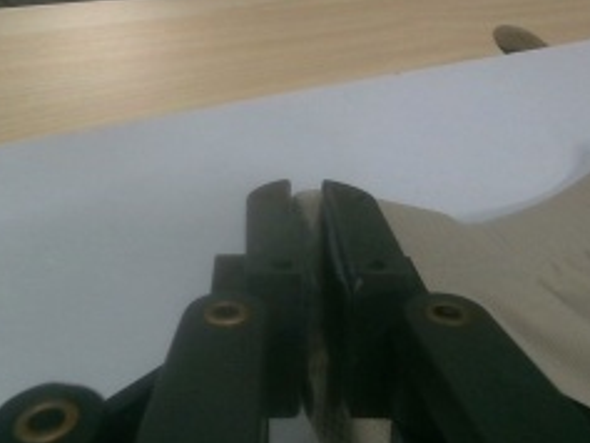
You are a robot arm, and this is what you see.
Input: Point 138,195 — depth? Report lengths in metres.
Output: Approximately 0.187 metres.
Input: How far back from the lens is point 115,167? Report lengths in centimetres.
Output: Estimated at 19.1 centimetres.
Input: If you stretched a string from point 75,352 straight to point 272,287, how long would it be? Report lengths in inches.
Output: Around 3.8 inches, point to point.
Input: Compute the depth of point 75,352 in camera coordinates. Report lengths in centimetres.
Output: Roughly 15.2 centimetres from the viewpoint.
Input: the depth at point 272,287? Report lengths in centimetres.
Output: Somewhere near 8.1 centimetres.
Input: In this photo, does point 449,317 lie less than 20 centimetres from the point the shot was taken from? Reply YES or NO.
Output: YES
